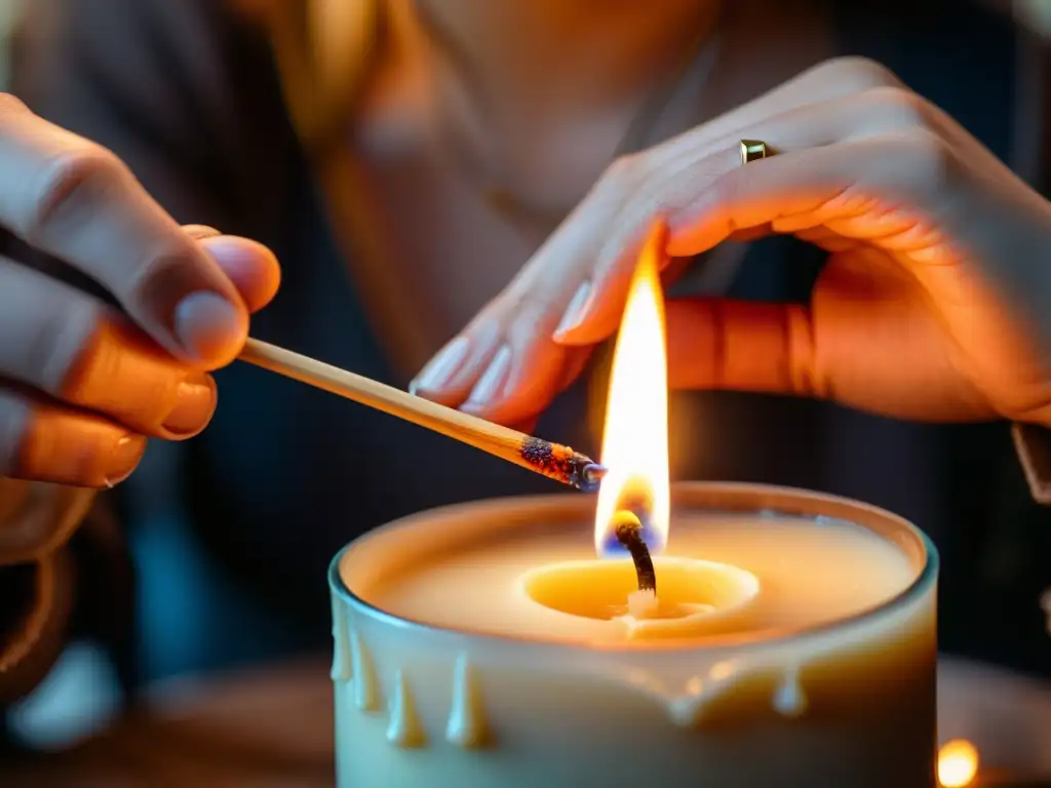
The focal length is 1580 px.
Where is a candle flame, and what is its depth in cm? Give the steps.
Pixel: (639, 411)
Endpoints: (620, 551), (658, 223)
Size in pixels = sqrt((658 - 620)^2 + (551 - 223)^2) = 330 px
Real size: about 4.4 cm
Distance = focal length * real size / size in pixels = 1580 * 4.4 / 330 = 21.1 cm
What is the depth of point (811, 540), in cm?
21.8
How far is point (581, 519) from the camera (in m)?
0.23
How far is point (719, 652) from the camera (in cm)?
16.4
